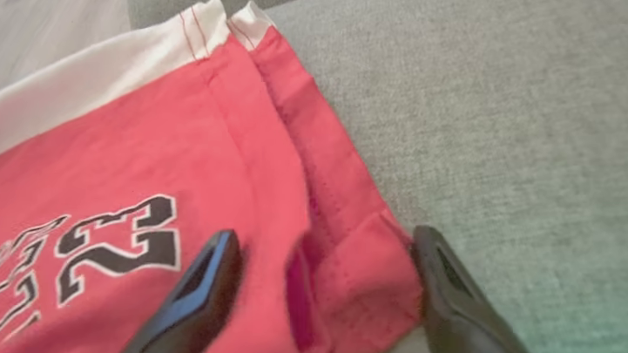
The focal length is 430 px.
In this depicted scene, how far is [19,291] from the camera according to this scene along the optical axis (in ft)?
0.363

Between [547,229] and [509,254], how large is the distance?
0.033 feet

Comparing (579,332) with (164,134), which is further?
(164,134)

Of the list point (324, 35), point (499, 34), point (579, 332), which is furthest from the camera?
point (324, 35)

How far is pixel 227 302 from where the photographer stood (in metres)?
0.091

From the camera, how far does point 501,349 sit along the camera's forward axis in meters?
0.069

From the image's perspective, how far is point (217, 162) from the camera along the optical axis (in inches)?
4.99

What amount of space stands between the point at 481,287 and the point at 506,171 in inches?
1.23

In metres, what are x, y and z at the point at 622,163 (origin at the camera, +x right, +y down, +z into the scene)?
(0.070, -0.003, 0.096)

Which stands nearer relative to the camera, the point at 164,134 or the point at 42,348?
the point at 42,348

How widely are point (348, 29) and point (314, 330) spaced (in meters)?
0.122

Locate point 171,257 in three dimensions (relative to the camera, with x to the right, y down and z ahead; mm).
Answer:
(-36, 20, 106)

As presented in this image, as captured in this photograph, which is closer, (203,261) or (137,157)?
(203,261)

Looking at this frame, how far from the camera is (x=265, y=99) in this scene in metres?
0.134

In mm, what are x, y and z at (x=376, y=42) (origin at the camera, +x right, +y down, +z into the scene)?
(22, -47, 155)

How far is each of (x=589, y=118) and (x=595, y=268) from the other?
0.136ft

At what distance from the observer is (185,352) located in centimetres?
7.5

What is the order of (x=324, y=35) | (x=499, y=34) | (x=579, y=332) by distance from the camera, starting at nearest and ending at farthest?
(x=579, y=332), (x=499, y=34), (x=324, y=35)

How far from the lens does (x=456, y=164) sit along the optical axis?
0.358ft

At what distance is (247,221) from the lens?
0.359ft

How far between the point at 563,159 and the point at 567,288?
3.3 centimetres

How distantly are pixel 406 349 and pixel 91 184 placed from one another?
4.27 inches

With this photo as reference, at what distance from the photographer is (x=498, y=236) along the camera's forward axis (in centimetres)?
9.4
